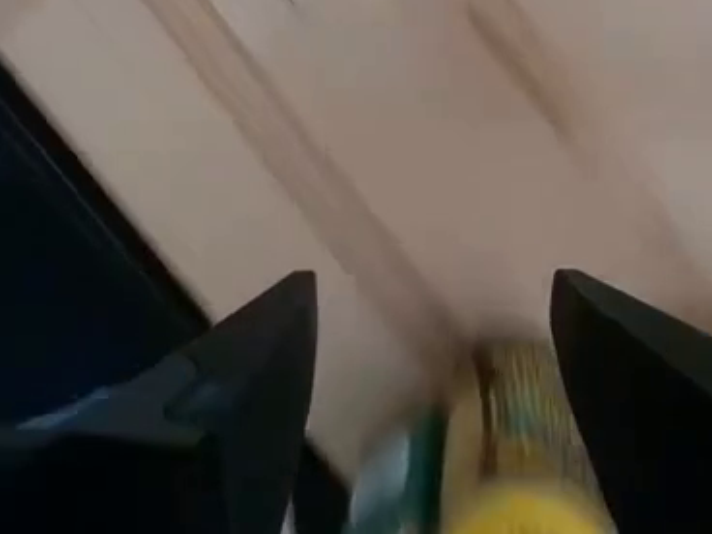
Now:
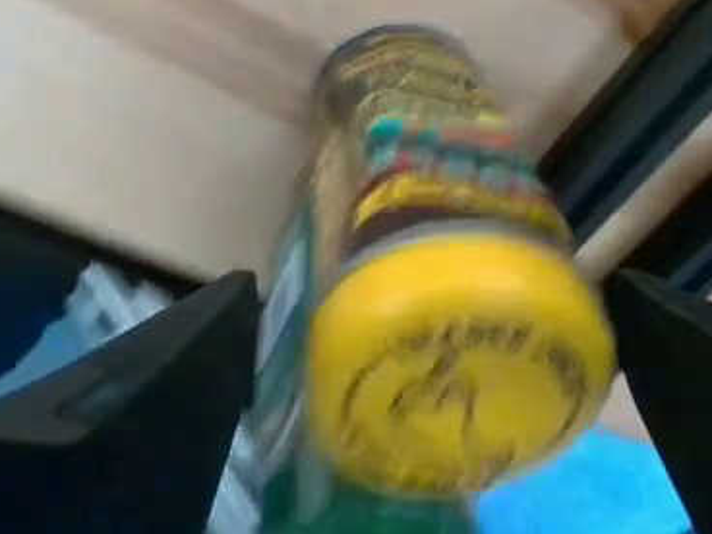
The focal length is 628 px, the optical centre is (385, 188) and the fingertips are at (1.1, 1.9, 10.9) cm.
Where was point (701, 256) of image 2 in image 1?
out of view
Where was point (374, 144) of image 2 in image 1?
[513, 428]
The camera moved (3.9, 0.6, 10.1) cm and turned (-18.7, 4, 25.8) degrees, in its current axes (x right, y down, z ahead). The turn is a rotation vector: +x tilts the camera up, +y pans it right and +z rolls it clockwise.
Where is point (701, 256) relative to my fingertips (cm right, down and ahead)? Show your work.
Match in image 1: out of view, so can't triangulate
Depth ≈ 20.2 cm
Right of the camera = (x − centre x) × depth / focal length = (701 − 385) × 20.2 / 628 = 10.2 cm
Down from the camera = (y − centre y) × depth / focal length = (256 − 188) × 20.2 / 628 = 2.2 cm
From the fingertips = (right, down, depth) − fingertips = (10.2, 2.2, 20.2) − (1.1, 1.9, 10.9) = (9.1, 0.3, 9.3) cm
Between the fingers? no
